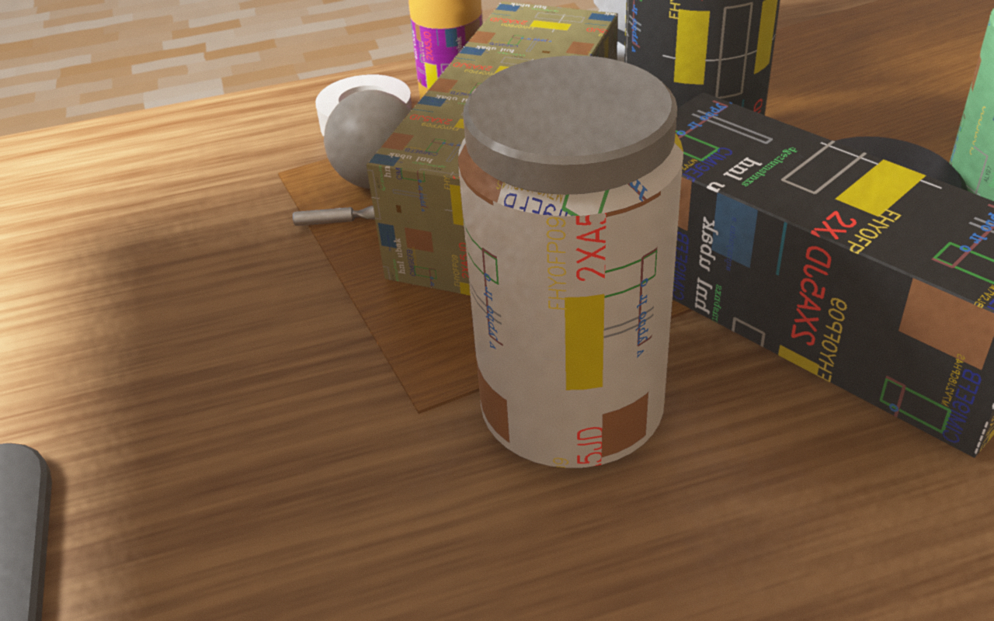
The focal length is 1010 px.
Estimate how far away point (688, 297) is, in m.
0.495
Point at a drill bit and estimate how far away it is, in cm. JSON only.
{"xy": [331, 216], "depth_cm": 56.7}
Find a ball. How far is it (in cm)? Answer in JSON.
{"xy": [361, 131], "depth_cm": 55.6}
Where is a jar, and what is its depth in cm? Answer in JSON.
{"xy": [571, 254], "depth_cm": 34.5}
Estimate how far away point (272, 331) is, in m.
0.507
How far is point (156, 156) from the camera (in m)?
0.643
